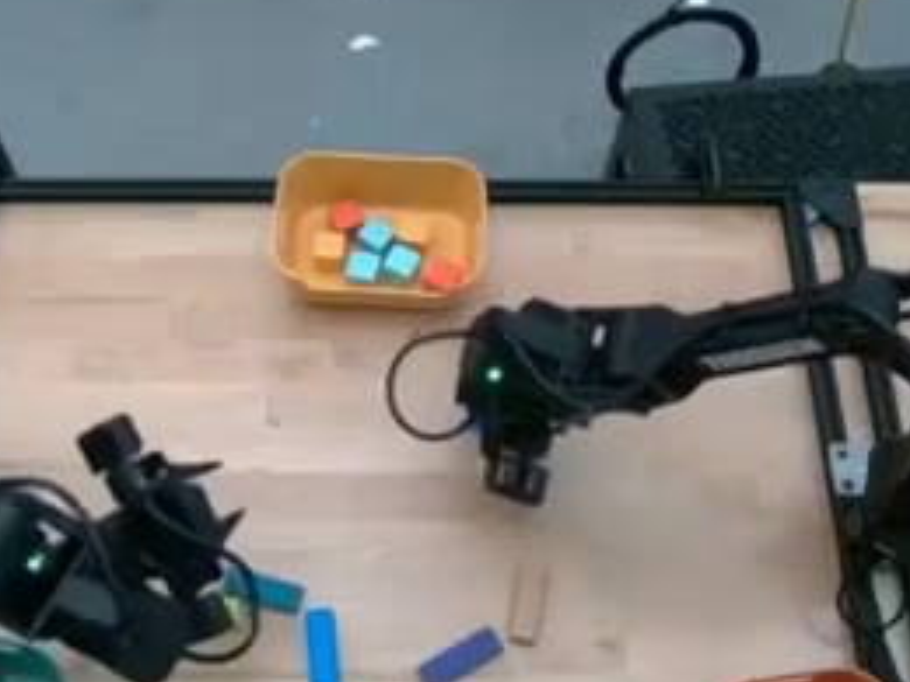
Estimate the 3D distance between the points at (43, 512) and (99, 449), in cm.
11.1
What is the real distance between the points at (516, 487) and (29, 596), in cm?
43.7
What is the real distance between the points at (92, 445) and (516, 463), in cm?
36.9
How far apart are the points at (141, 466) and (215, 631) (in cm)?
13.4
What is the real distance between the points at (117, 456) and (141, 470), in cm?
3.0
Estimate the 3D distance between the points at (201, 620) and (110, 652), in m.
0.133
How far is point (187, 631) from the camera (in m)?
0.832
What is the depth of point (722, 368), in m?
0.794
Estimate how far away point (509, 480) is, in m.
0.976
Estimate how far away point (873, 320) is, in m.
0.700
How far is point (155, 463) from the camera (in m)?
0.845
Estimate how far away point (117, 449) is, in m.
0.818
